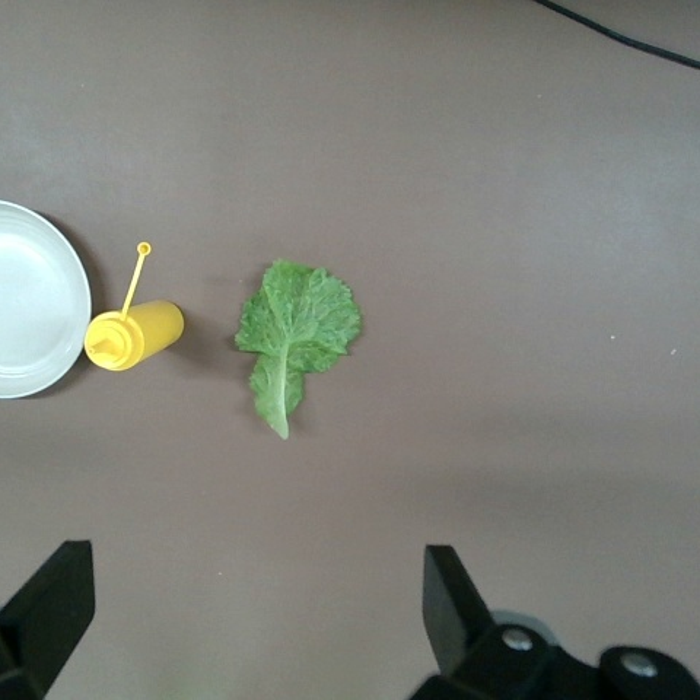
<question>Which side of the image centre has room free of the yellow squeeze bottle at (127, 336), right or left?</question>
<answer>right</answer>
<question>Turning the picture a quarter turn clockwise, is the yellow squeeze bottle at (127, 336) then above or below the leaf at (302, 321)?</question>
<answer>above</answer>
